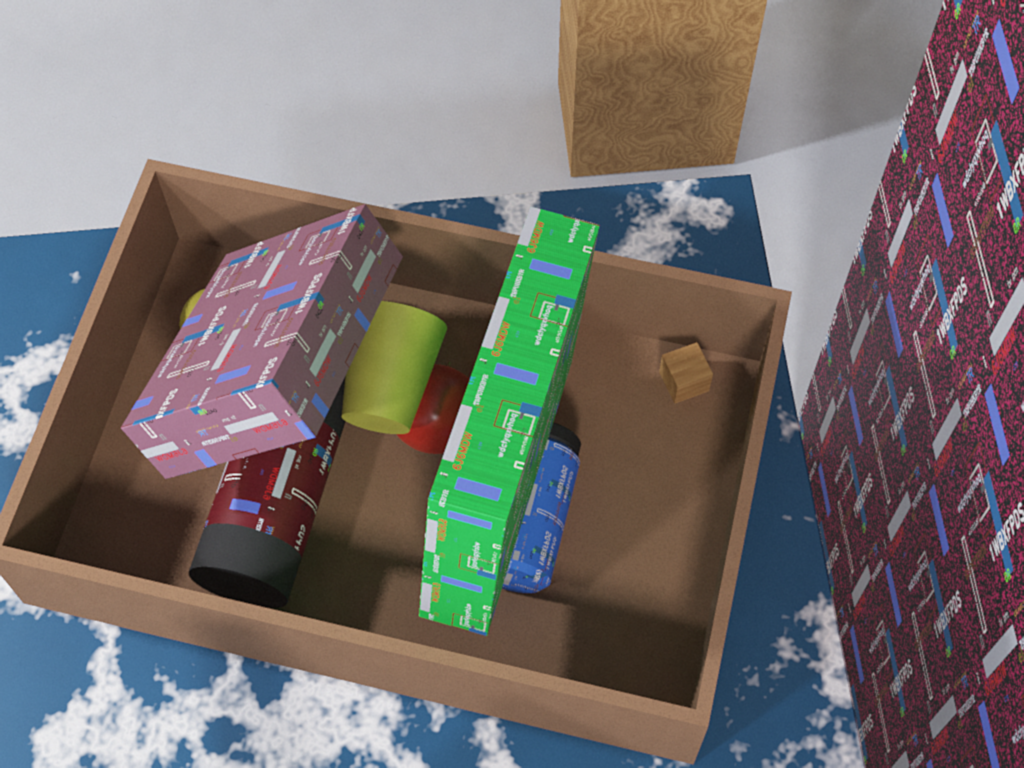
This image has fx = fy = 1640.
Work out whether the block near (685,373) or the box near (505,422) is the more distant one.
a. the box
b. the block
-> b. the block
How far back from the lens is the cup near (392,368)?
a. 232 centimeters
b. 138 centimeters
-> b. 138 centimeters
Report the depth value at pixel (109,216).
a. 418 centimeters
b. 80 centimeters
c. 241 centimeters
d. 139 centimeters
-> c. 241 centimeters
Please give distance of pixel (370,533) from the block near (685,373).
a. 76 centimeters
b. 49 centimeters
c. 32 centimeters
d. 21 centimeters
-> c. 32 centimeters
